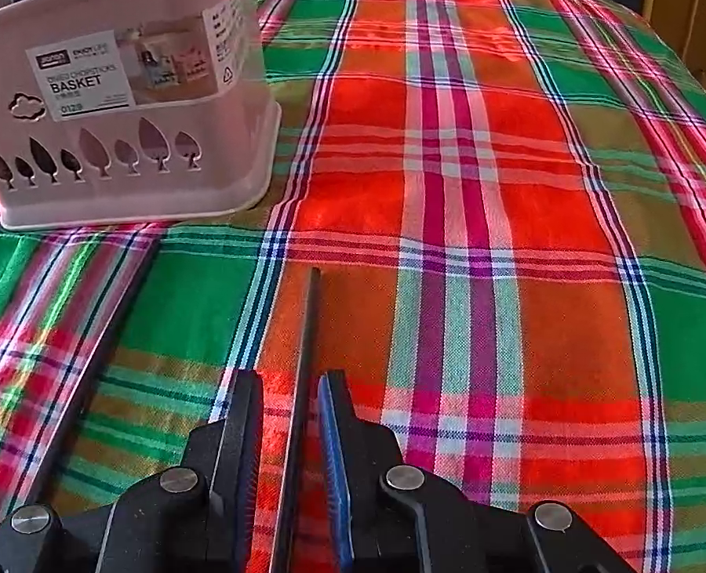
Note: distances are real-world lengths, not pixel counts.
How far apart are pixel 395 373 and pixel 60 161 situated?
162 mm

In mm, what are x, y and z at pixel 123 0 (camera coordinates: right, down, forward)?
(-72, -93, 123)

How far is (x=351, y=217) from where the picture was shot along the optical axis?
0.189 m

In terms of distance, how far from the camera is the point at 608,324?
6.03 inches

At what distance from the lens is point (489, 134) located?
0.736 ft

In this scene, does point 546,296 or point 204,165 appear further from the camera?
point 204,165

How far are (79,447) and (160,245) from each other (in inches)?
3.47

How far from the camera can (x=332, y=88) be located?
0.848ft

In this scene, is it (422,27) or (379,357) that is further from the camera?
(422,27)

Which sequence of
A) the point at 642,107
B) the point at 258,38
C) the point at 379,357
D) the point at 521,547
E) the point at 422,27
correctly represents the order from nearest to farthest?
the point at 521,547 < the point at 379,357 < the point at 258,38 < the point at 642,107 < the point at 422,27

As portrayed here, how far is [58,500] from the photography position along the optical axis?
12.0 centimetres

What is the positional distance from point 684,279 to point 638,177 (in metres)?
0.063

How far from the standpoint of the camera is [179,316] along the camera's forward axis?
16.4cm

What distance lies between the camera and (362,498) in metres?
0.077

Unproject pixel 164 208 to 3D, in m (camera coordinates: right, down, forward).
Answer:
(-0.081, -0.034, 0.196)

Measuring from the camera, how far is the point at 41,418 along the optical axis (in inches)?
5.38

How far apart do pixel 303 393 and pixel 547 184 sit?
139 millimetres

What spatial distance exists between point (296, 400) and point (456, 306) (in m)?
0.062

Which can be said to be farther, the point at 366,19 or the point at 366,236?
the point at 366,19

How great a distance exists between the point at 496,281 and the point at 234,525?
0.126m

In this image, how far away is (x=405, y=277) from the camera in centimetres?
17.0

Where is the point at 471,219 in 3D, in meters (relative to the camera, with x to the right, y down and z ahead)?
(0.047, -0.026, 0.186)

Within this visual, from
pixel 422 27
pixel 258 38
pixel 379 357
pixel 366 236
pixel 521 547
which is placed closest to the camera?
pixel 521 547
